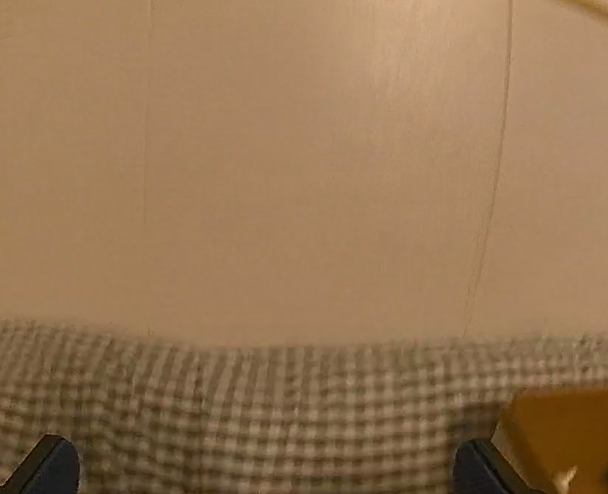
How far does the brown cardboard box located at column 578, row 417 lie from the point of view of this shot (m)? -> 0.37 m
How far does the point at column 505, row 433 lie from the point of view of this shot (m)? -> 0.34 m
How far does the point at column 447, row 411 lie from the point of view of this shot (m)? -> 0.43 m
